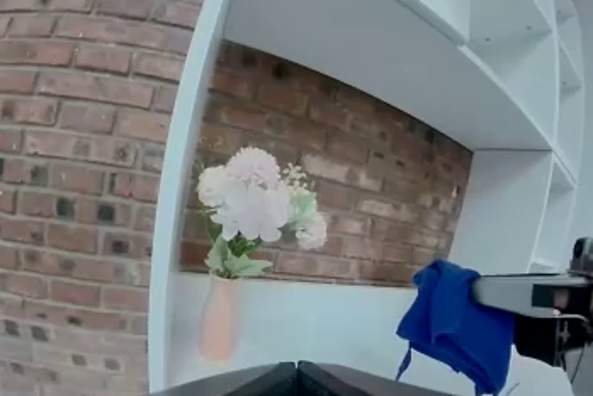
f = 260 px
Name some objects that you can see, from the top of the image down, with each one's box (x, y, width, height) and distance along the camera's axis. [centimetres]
- pink and white flower: [226, 148, 54, 41], 27.6 cm
- white cabinet: [449, 150, 105, 124], 52.9 cm
- pink and white flower: [197, 165, 32, 44], 25.6 cm
- pink and white flower: [212, 182, 77, 61], 24.3 cm
- pink and white flower: [296, 212, 32, 38], 28.2 cm
- pink flower vase: [199, 274, 41, 88], 34.4 cm

